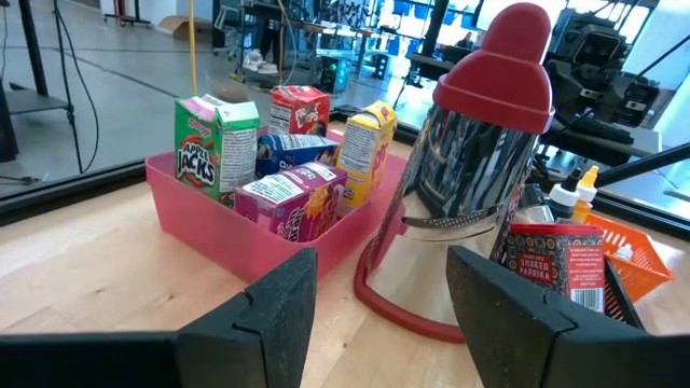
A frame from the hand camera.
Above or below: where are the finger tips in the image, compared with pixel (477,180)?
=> below
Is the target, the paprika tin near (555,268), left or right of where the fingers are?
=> right
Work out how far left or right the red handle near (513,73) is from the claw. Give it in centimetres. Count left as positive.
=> -9.1
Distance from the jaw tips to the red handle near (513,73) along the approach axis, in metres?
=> 0.129
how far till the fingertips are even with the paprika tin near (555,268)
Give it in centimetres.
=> 13.2
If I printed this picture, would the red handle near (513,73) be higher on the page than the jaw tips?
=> yes
